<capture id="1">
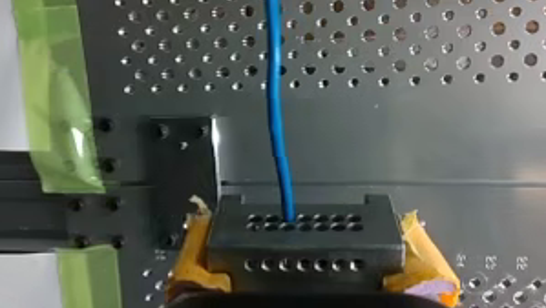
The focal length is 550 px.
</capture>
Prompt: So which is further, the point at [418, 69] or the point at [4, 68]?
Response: point at [4, 68]

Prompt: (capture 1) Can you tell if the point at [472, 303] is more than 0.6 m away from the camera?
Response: No.

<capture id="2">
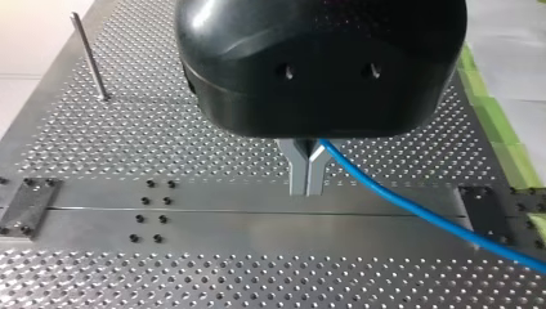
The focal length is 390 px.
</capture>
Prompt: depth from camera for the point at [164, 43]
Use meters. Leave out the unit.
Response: 0.815

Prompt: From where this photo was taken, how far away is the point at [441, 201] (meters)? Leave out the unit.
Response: 0.560

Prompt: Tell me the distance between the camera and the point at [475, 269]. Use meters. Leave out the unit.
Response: 0.492

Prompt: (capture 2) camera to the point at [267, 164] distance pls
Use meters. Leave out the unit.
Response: 0.600

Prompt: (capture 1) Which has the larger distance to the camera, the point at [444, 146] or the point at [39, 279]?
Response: point at [39, 279]

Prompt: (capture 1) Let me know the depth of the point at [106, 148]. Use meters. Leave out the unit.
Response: 0.410

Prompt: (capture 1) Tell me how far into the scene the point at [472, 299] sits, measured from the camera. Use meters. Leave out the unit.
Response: 0.378

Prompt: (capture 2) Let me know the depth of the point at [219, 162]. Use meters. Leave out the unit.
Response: 0.598

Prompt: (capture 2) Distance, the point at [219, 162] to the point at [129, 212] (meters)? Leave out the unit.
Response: 0.147

